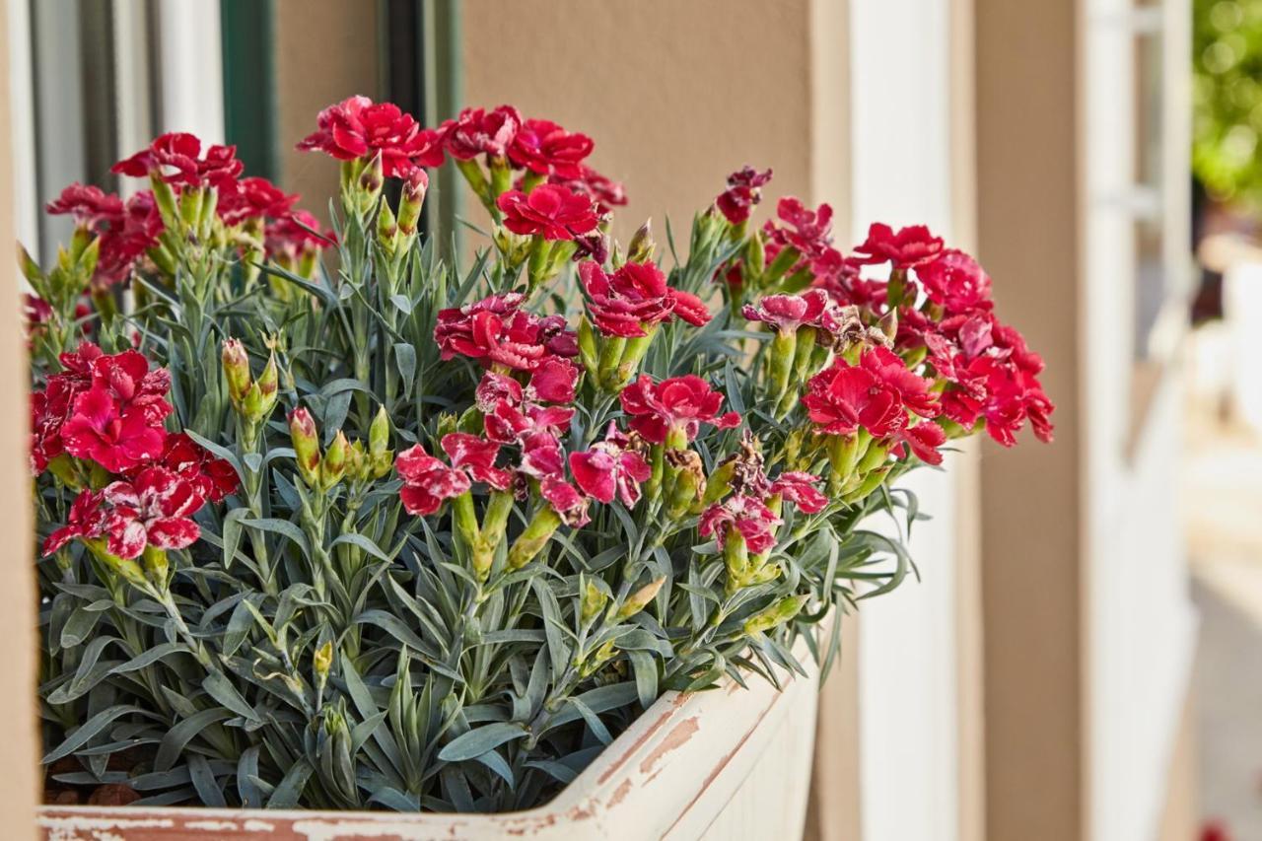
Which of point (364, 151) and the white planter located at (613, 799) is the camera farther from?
Point (364, 151)

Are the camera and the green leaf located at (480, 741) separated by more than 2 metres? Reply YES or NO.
NO

